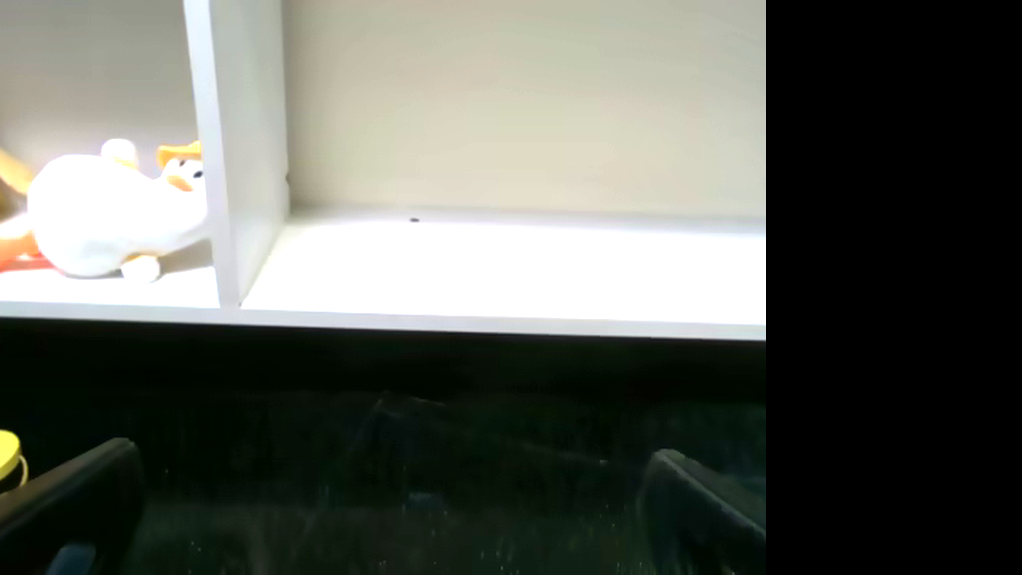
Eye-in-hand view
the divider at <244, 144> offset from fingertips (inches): left by 3.8 / up by 0.1 / forward by 9.9
